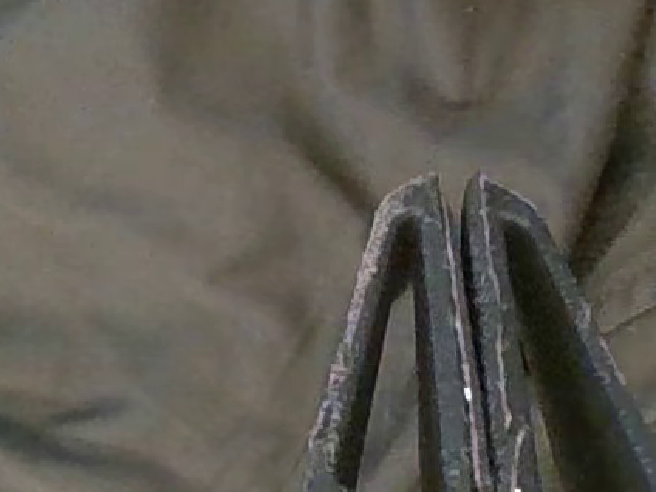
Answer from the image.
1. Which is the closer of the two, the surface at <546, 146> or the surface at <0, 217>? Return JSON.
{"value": "surface at <546, 146>"}
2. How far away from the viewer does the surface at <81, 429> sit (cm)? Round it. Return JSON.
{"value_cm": 22}
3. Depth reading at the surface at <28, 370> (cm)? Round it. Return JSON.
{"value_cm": 22}
